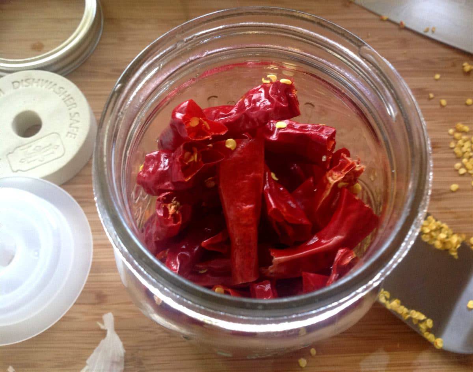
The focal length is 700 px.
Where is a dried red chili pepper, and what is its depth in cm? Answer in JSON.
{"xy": [243, 205], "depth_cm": 18.9}
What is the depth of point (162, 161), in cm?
19.5
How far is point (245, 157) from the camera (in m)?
0.189
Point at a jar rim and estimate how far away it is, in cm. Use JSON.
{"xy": [251, 304], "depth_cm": 16.4}
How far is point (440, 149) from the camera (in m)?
0.270
